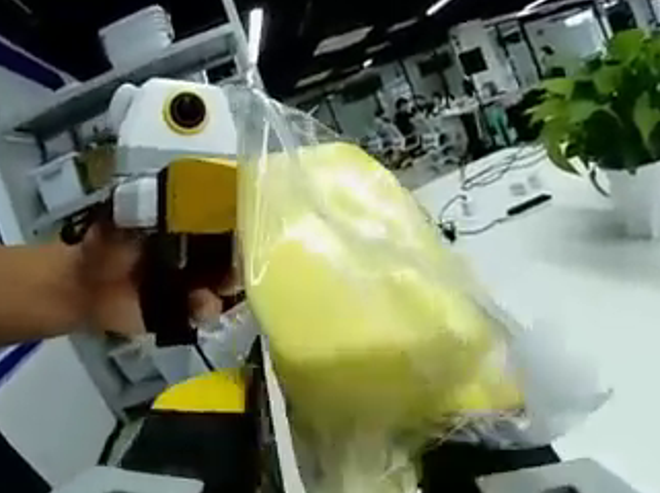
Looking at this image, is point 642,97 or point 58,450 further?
point 58,450

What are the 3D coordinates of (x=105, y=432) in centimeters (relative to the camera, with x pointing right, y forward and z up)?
(-124.4, 205.7, -109.8)

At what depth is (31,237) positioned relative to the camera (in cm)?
200.8

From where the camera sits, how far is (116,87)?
204.1cm

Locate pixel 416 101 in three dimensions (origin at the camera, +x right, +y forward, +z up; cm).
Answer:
(112.6, 531.4, 186.2)

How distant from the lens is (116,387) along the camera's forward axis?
7.655ft

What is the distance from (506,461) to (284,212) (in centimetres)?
6.7

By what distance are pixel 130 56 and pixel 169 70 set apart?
246mm

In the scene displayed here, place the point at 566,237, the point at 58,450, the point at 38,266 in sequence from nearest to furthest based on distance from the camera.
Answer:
the point at 38,266 < the point at 566,237 < the point at 58,450

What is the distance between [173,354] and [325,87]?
4749 mm

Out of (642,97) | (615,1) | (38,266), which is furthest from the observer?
(615,1)

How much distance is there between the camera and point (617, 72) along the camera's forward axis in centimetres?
46.5

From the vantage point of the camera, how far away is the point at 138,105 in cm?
22.4

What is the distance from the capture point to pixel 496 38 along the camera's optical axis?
486.6 centimetres

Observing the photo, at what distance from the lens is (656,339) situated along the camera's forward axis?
1.223ft

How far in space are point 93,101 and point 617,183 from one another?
8.190 ft

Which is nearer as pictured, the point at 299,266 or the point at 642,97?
the point at 299,266

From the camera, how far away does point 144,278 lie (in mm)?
249

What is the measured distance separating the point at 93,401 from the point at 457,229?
7.124 feet

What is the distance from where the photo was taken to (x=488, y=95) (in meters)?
5.002

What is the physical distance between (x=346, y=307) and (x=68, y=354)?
2.516 metres

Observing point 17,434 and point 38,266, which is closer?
point 38,266

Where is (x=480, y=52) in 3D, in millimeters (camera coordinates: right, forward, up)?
(1962, 4963, 2469)
